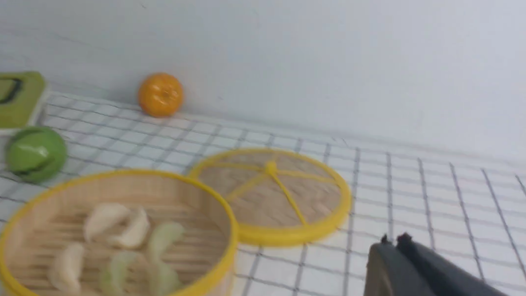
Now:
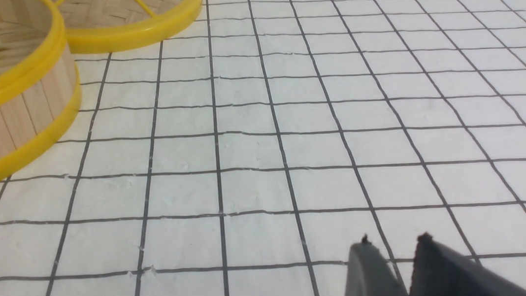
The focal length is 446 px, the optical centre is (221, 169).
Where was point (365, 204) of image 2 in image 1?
out of view
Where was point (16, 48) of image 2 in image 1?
[193, 235]
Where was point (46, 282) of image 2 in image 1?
out of view
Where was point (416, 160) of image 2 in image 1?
out of view
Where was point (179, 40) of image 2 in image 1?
[320, 247]
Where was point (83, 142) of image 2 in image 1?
out of view
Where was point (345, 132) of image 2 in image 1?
out of view
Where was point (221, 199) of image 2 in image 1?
out of view
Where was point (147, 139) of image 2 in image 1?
out of view
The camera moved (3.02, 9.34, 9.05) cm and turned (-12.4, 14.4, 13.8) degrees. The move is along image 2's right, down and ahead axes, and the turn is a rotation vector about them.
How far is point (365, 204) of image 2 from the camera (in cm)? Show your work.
Match in image 1: out of view, so can't triangulate
Estimated depth: about 28.5 cm
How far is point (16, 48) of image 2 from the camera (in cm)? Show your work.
Match in image 1: (193, 235)
Lens distortion: small
Corrected for the turn = (193, 235) rotated by (12.4, -14.4, -13.8) degrees = (83, 158)
Shift in y = 158 - 48 = 110 px
Pixels from centre = 158 - 169 = -11 px
Depth = (focal length * move down - pixels from centre * move ahead) / shift = (446 * 9.34 - (-11) * 9.05) / 110 = (4165.64 - (-99.55)) / 110 = 4265.19 / 110 = 38.8 cm
